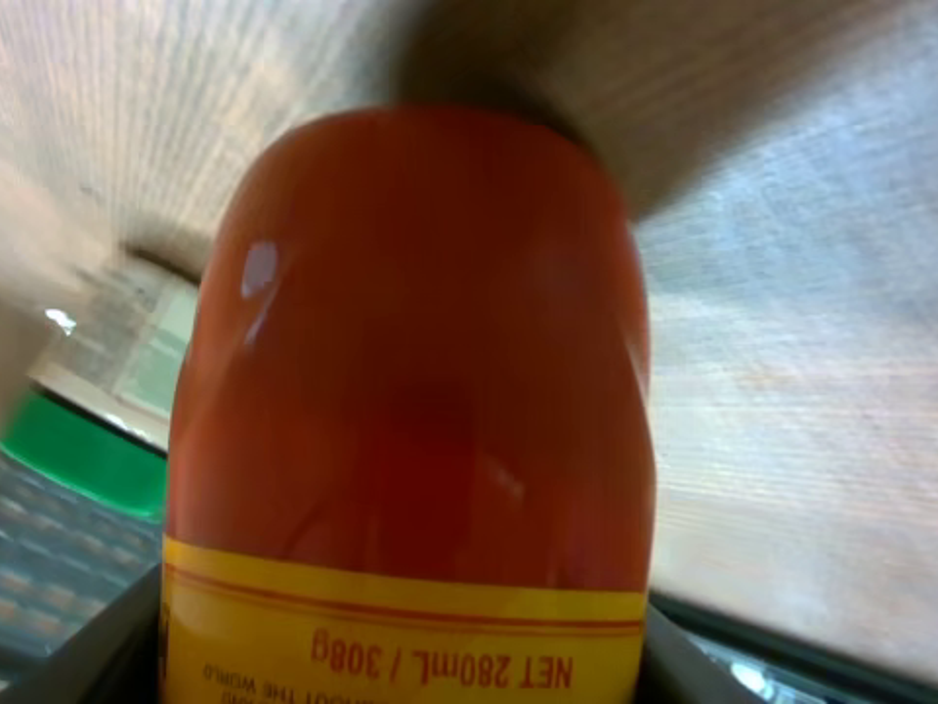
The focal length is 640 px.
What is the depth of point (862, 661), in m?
0.30
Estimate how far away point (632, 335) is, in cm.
7.4
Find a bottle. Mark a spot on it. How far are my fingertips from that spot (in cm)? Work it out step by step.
Where the fingertips would meet: pixel (381, 583), depth ≈ 9.5 cm
Bottle: pixel (413, 458), depth ≈ 6.1 cm
Ahead = object depth - fingertip depth = 6.1 - 9.5 = -3.4 cm
Right of the fingertips ≈ 0.3 cm
Down from the fingertips ≈ -2.4 cm
Distance = sqrt(ahead^2 + right^2 + down^2) = sqrt((-3.4)^2 + 0.3^2 + (-2.4)^2) = 4.2 cm
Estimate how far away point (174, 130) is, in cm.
13.6
